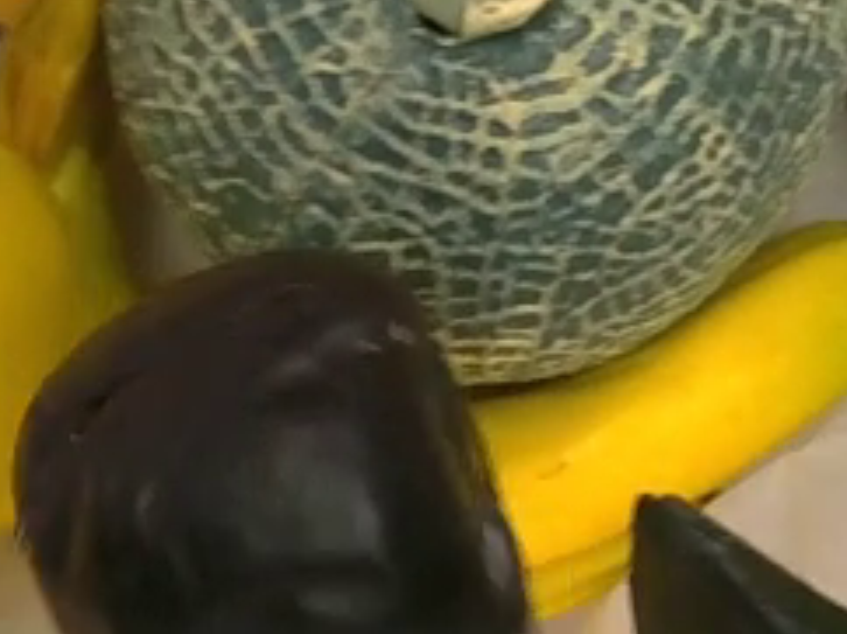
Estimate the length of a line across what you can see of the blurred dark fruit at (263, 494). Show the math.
Real size ~ 4.3 cm
Opposite edges: (36, 573), (473, 423)
Size in pixels = sqrt((473 - 36)**2 + (573 - 423)**2) = 462 px
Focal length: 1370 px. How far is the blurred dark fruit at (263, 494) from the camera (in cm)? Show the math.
Distance = focal length * real size / size in pixels = 1370 * 4.3 / 462 = 12.8 cm
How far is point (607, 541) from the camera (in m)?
0.224
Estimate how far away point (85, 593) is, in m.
0.125
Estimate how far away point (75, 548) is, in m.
0.125
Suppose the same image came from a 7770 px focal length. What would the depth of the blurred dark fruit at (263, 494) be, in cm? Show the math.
Distance = focal length * real size / size in pixels = 7770 * 4.3 / 462 = 72.3 cm
